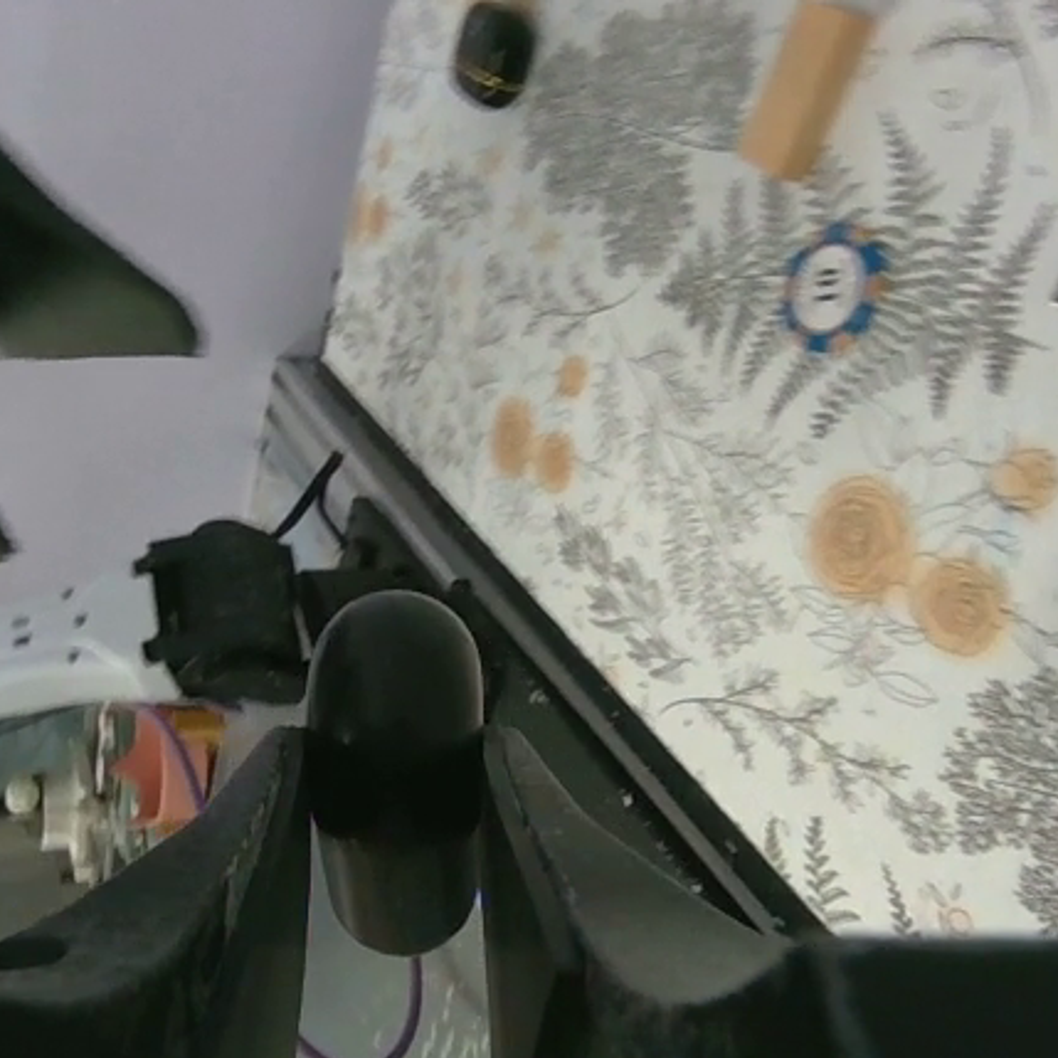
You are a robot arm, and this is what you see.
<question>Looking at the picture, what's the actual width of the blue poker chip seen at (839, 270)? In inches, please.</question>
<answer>1.5</answer>
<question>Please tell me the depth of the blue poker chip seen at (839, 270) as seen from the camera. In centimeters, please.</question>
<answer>33.5</answer>
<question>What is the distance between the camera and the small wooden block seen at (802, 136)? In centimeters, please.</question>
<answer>33.9</answer>
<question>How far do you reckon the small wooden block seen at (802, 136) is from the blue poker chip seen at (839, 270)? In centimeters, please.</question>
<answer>4.5</answer>
